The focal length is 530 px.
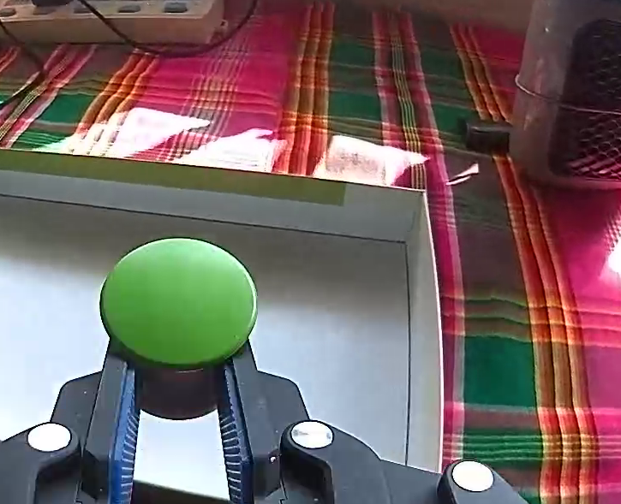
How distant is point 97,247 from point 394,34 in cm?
33.1

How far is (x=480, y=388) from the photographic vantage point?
21.8 centimetres

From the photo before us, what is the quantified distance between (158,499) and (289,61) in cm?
33.0

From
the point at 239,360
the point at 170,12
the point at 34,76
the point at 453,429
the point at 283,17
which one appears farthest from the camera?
the point at 283,17

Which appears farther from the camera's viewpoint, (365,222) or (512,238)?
(512,238)

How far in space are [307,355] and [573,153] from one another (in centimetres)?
19.6

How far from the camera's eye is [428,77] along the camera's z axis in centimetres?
39.3

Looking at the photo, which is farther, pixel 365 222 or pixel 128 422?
pixel 365 222

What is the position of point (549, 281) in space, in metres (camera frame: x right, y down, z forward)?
(0.128, 0.017, 0.260)

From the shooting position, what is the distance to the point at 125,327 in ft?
0.332

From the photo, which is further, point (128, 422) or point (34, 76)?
point (34, 76)

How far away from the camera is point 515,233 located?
284 mm

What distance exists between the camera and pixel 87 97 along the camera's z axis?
0.331 m

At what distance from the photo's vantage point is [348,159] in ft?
1.008

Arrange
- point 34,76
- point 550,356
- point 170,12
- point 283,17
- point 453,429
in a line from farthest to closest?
point 283,17 > point 170,12 > point 34,76 > point 550,356 > point 453,429

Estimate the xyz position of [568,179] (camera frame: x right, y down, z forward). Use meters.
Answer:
(0.163, -0.040, 0.298)

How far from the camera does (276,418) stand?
9.1 centimetres

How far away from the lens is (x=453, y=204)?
29.4 centimetres

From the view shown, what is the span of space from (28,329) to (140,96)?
7.77 inches

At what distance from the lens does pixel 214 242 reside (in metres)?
0.254

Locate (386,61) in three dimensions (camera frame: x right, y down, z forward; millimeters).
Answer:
(67, -149, 403)

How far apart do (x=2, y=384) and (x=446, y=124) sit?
12.20 inches
